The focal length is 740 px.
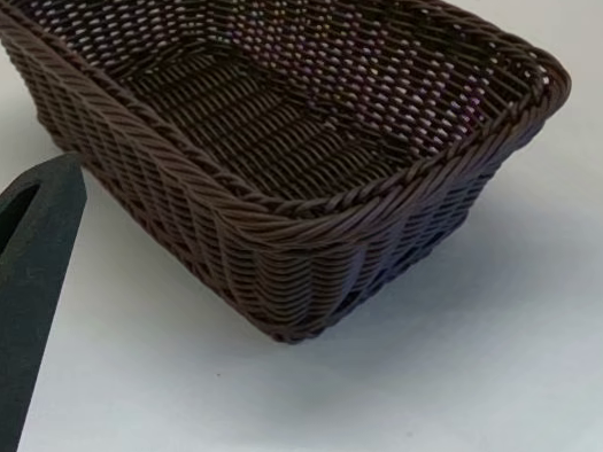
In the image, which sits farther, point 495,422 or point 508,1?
point 508,1

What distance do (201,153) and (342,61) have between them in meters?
0.174

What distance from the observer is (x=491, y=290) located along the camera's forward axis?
35.3cm

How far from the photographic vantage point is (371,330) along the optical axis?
1.094 feet

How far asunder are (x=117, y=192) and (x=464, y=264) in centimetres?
17.9

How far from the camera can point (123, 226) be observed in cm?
38.4

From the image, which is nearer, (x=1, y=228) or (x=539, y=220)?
(x=1, y=228)

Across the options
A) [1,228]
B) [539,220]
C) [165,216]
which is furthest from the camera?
[539,220]

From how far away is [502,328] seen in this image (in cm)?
33.6

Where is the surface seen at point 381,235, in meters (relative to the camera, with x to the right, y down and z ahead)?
(0.030, 0.004, 0.280)

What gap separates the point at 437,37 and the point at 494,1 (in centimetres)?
25.2

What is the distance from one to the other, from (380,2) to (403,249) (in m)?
0.149

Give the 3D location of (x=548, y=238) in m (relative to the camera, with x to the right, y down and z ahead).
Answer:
(0.127, 0.006, 0.382)

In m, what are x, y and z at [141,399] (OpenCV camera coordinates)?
(-0.065, 0.071, 0.305)

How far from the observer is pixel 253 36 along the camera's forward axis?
1.574ft

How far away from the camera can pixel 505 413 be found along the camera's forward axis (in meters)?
0.301

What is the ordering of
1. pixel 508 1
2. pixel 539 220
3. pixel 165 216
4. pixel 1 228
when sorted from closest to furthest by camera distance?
pixel 1 228
pixel 165 216
pixel 539 220
pixel 508 1

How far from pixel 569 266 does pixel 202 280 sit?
17.9 centimetres

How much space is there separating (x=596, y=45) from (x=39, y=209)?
527 mm

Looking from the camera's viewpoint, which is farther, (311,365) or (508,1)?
(508,1)

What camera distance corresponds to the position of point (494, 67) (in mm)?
357

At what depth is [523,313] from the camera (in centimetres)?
34.2

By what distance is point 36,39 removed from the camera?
0.335 meters
